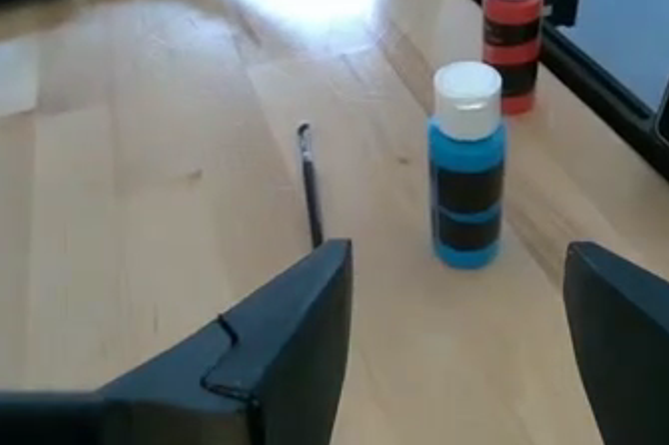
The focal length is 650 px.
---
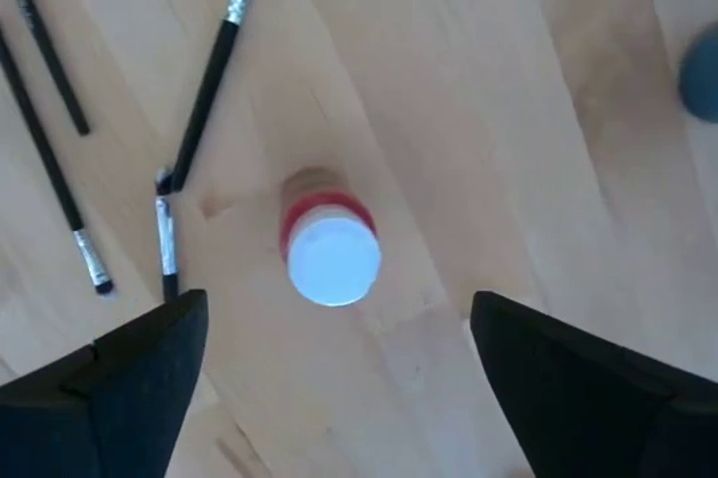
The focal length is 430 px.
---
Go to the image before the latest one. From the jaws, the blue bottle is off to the right as seen in the photo.
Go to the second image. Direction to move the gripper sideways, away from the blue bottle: left.
